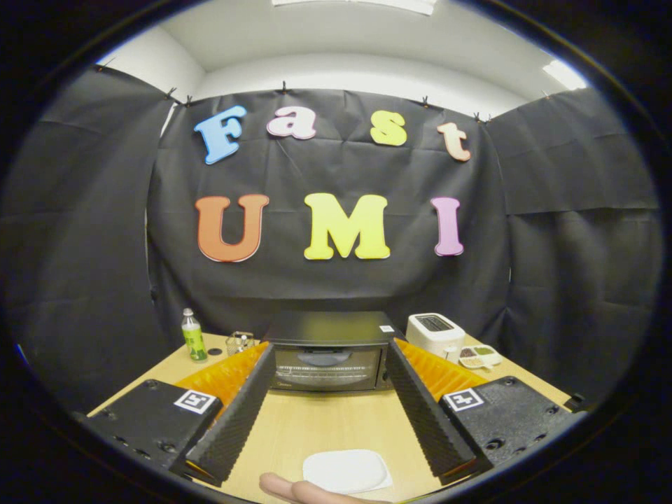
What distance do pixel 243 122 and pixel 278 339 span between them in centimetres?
109.2

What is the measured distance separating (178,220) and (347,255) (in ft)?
2.38

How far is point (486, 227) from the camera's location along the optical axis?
3.201 ft

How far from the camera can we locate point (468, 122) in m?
1.02

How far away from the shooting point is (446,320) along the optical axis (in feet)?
2.01

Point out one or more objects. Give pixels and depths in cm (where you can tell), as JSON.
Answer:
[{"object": "wooden table", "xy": [332, 427], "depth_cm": 34.5}, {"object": "white plate", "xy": [345, 470]}, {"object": "black toaster oven", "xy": [329, 353], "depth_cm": 43.1}, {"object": "small green-labelled bottle", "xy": [193, 336], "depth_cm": 52.8}, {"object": "white toaster", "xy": [435, 334], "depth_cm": 52.7}]

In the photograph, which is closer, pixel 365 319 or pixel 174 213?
pixel 365 319

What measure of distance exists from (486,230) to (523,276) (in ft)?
1.12

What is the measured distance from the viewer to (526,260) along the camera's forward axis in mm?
852

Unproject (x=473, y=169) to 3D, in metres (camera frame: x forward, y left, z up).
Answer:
(0.970, -0.721, 0.508)

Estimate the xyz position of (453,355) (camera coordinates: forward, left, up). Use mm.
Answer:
(490, -314, -312)

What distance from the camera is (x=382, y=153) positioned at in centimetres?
96.3

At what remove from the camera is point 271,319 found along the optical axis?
2.716ft

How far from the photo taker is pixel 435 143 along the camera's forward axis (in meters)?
0.99

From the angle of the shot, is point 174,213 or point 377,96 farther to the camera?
point 377,96

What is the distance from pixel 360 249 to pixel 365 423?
69.6 cm

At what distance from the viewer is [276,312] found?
32.70 inches
